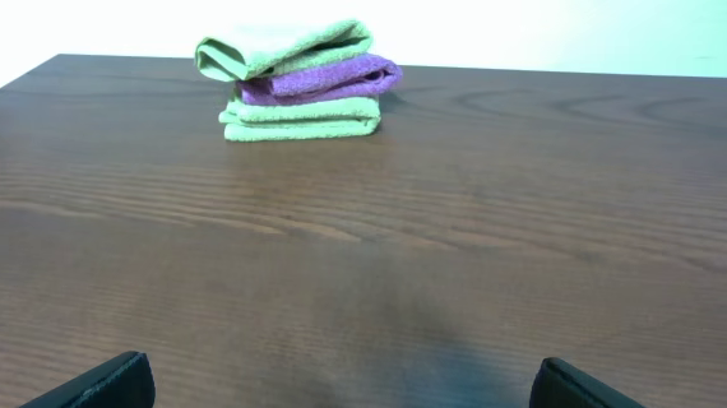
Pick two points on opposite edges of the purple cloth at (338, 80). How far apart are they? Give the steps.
Real size ≈ 16.1 cm
Edge pixels: (245, 101), (400, 67)
Size in the image = √((400 - 245)² + (101 - 67)²) = 159 px
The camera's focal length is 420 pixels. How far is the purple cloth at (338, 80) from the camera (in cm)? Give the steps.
Depth = focal length × real size / size in the image = 420 × 16.1 / 159 = 42.5 cm
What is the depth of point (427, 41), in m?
0.59
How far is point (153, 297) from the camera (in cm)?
28.5
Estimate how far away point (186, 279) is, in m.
0.30
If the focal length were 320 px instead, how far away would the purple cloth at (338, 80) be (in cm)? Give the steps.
Depth = focal length × real size / size in the image = 320 × 16.1 / 159 = 32.4 cm
